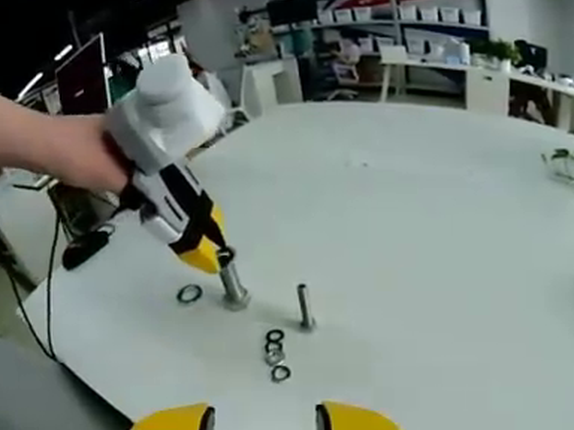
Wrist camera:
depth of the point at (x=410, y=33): 162.7 inches
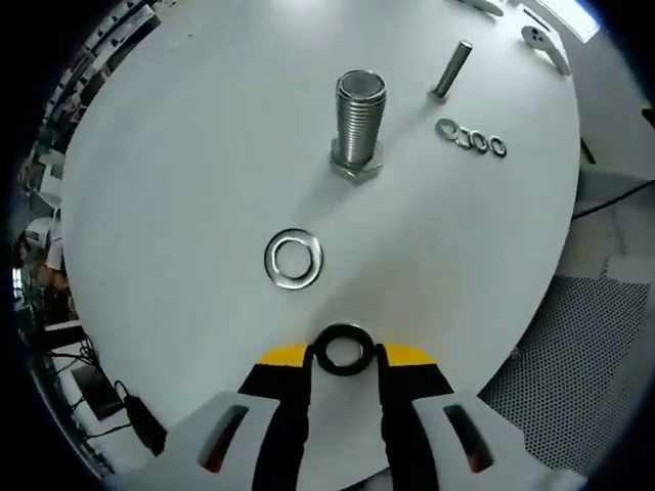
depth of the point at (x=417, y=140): 5.1 inches
